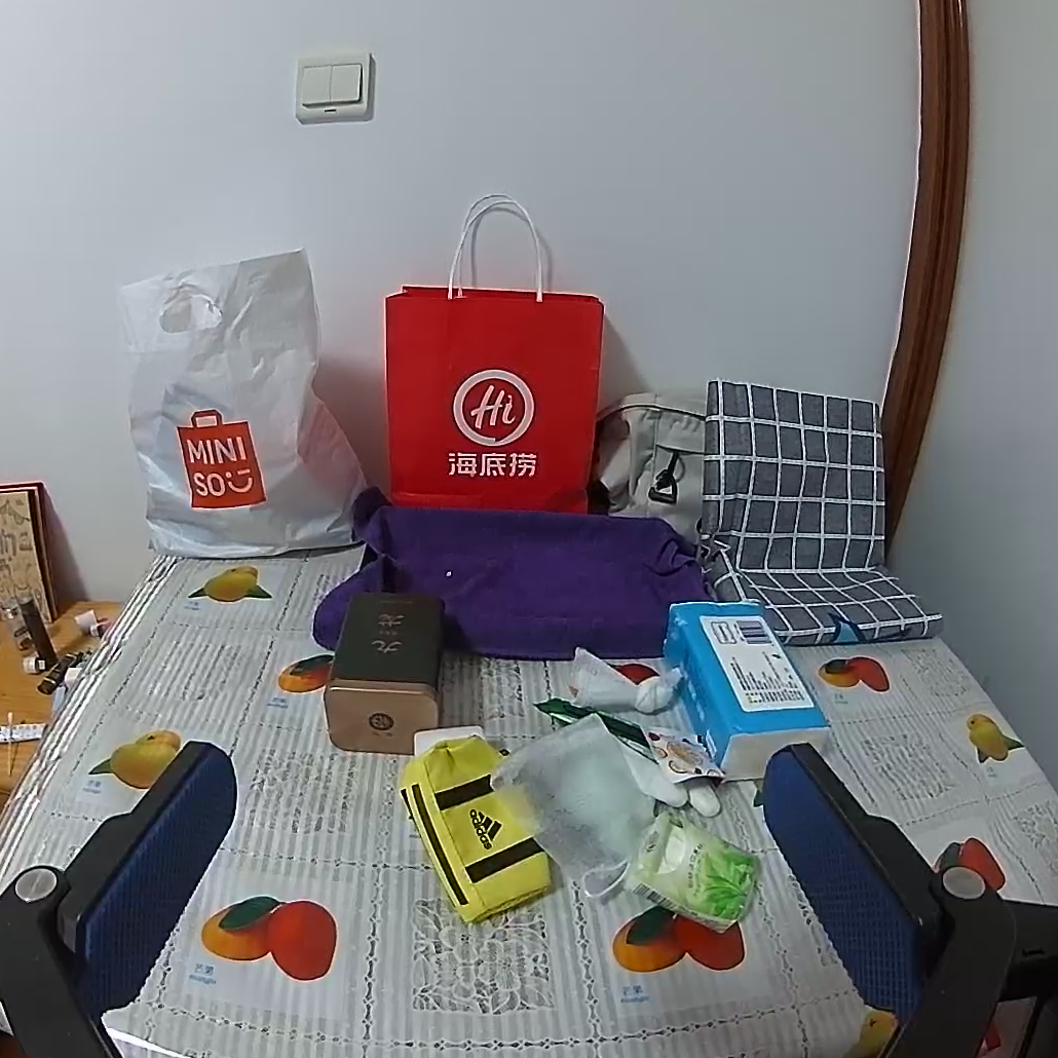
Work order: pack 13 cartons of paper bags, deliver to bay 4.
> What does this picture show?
It shows a table against a pale wall, holding a white bag, a red paper bag, a purple cloth, a dark box, a yellow pouch and several packets, with two blue-padded gripper fingers in front.
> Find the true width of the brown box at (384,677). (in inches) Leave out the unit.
3.0
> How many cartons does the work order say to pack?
13 cartons
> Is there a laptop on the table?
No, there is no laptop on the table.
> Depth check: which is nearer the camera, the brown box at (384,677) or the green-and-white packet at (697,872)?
green-and-white packet
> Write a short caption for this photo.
Shopping bags, a purple cloth and assorted small items sit on a fruit-patterned tablecloth between two gripper fingers.
